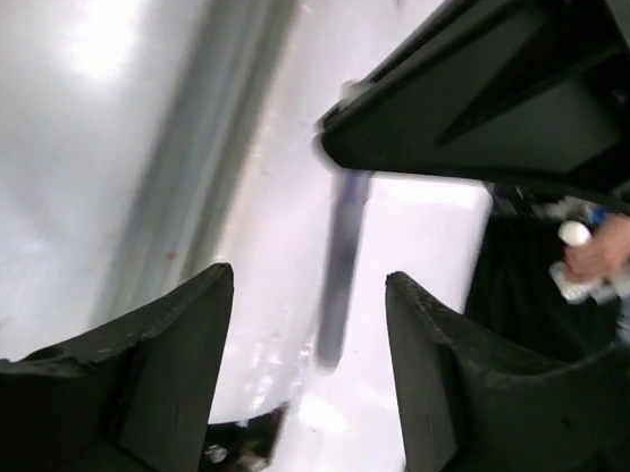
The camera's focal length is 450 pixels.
Is the point at 231,140 farther from the camera than the point at 39,1, or is it the other way around? -> the point at 231,140
From the point at 443,361, how far is the point at 39,1? (Unit: inches) Spell it out. -> nine inches
is the point at 588,319 nearer to camera compared to the point at 443,361 -> no
What distance is the point at 403,367 from the camera at? (Unit: inches) Spell it out. -> five inches
is the point at 345,399 more distant from the lens than the point at 31,194 -> yes
what is distance between the point at 403,367 and the point at 31,194
(Unit: inches) Spell it out. -> eight inches
